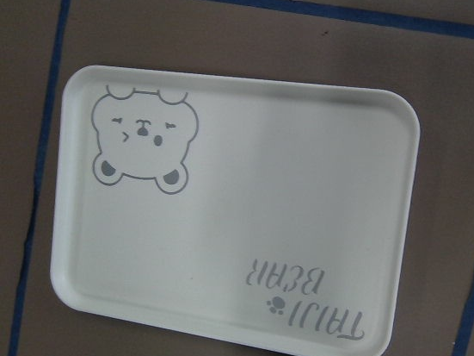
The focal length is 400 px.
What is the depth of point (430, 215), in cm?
31.7
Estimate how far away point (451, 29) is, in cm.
30.8
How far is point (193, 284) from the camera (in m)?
0.355
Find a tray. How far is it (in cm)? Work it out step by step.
Pixel: (232, 209)
Opposite edges: (56, 201), (404, 231)
Apparent size = √((404 − 56)² + (231 − 201)²) = 349 px
True size ≈ 31.1 cm
Depth = focal length × true size / apparent size = 400 × 31.1 / 349 = 35.6 cm
